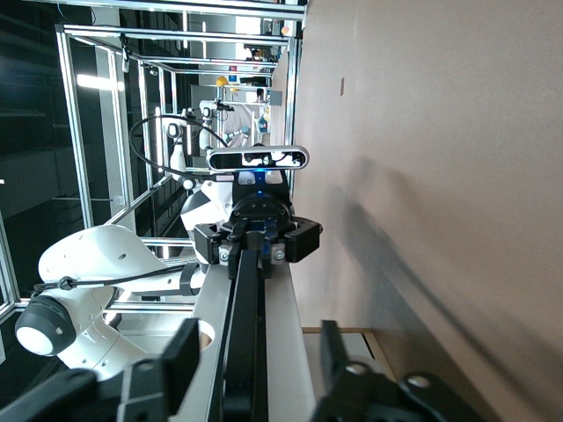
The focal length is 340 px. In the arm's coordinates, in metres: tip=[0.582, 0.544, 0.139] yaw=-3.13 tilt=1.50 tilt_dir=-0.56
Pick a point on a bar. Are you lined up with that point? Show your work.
Bar: pixel (250, 343)
Going straight down, the gripper lands at: (535, 333)
Offset right in the picture: about -0.024 m
Offset up in the picture: about -0.002 m
Picture right, in the arm's axes = (cos(yaw), sin(yaw)) = (cos(-3.13), sin(-3.13)) = (-1.000, -0.012)
Picture up, in the arm's axes = (-sin(yaw), cos(yaw)) = (0.012, -1.000)
Move = offset right * picture right + offset up * picture up = -0.024 * (-1.000, -0.012) + (-0.002) * (0.012, -1.000) = (0.024, 0.002) m
New position = tip + move = (0.582, 0.544) + (0.024, 0.002) = (0.606, 0.546) m
Length of the move = sqrt(0.024^2 + 0.002^2) = 0.024 m
Lined up (within 0.02 m)? 0.024 >= 0.02, so no
